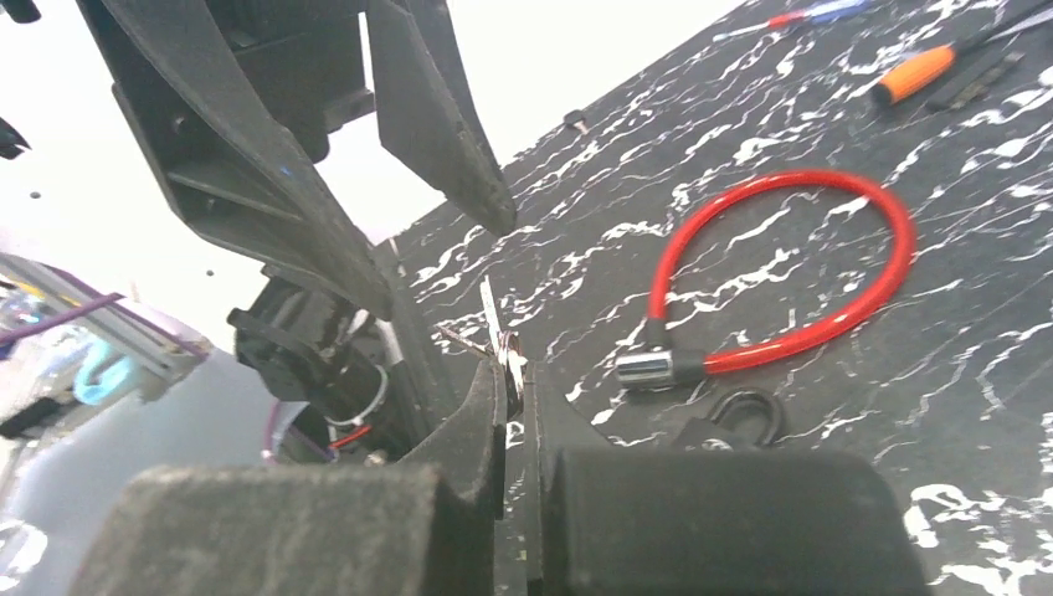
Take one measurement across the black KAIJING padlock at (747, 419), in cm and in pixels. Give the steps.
Actual size ≈ 5.4 cm
Opposite edges: (691, 419), (784, 419)
Apparent size = 784 - 691 = 93 px
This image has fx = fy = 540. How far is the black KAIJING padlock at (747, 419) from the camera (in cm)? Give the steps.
Depth = focal length * actual size / apparent size = 540 * 5.4 / 93 = 31.4 cm
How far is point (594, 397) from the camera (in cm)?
40.0
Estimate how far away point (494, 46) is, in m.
0.677
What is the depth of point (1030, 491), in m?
0.257
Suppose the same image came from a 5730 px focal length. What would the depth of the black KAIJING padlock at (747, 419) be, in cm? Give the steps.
Depth = focal length * actual size / apparent size = 5730 * 5.4 / 93 = 332.7 cm
